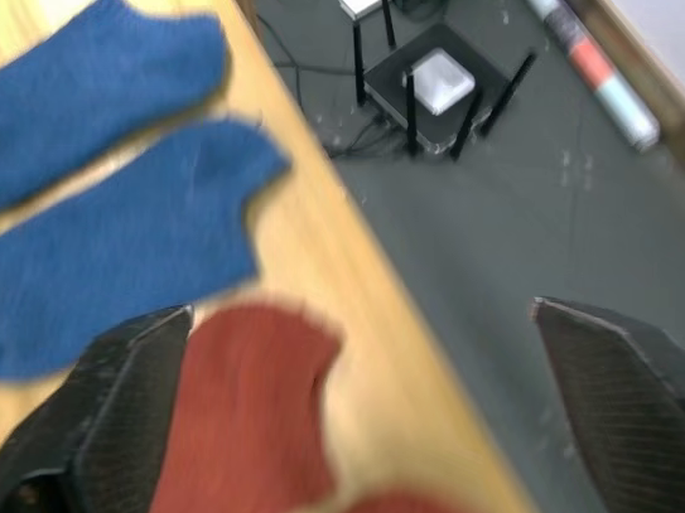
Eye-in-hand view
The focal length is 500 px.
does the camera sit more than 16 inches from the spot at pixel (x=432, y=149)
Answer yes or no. yes
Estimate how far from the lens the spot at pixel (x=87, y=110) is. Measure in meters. 0.260 meters
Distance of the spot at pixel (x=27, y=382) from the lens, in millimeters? 221 millimeters
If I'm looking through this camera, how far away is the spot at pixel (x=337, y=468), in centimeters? 20.9 centimeters
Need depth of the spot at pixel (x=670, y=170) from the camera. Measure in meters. 0.946 meters
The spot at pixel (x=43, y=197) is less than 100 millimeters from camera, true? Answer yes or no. no
